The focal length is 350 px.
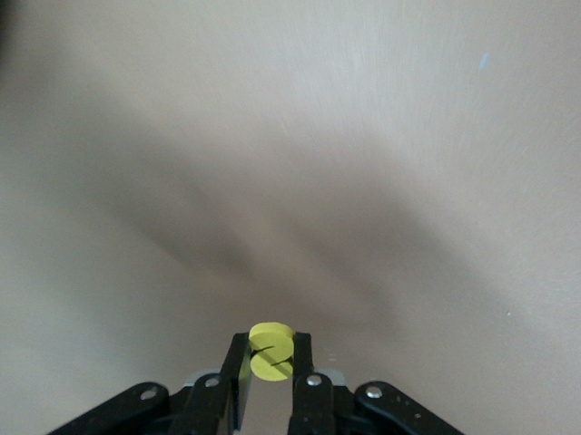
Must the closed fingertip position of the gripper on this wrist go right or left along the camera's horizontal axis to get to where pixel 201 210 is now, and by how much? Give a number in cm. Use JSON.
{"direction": "left", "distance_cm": 4.2}

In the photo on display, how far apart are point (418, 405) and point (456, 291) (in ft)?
0.350

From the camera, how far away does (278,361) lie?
151 millimetres

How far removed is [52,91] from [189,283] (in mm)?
133

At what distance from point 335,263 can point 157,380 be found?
148 millimetres

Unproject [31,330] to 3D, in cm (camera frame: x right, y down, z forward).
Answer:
(-18.0, 7.5, 24.0)

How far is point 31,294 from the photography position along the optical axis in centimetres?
23.2

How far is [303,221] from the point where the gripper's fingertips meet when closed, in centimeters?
7.1

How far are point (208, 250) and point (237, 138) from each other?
0.068 meters

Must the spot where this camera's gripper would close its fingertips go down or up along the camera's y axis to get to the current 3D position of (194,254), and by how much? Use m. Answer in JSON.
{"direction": "up", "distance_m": 0.043}

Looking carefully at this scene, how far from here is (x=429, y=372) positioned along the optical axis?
0.209m

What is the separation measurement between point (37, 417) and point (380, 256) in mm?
277

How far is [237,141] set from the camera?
0.620 feet

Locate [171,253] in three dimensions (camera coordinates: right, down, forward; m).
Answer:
(-0.073, 0.019, 0.211)

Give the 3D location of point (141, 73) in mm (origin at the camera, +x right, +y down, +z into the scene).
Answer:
(-81, -79, 186)

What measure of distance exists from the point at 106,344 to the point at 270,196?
15.5cm

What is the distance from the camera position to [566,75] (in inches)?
6.37

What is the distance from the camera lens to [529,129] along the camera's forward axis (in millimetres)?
169

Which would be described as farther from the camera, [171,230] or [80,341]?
[80,341]

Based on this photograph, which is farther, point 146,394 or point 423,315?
point 423,315

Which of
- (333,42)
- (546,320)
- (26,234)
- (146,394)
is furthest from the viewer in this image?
(26,234)

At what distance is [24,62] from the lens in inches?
7.59

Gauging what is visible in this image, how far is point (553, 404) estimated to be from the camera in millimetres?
204

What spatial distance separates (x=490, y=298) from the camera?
19.3 cm

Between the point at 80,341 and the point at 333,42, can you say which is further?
the point at 80,341

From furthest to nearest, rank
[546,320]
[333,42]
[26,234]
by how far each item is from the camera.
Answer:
[26,234] → [546,320] → [333,42]

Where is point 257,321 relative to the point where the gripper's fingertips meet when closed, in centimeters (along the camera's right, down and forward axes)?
(-1.2, -0.1, 5.1)
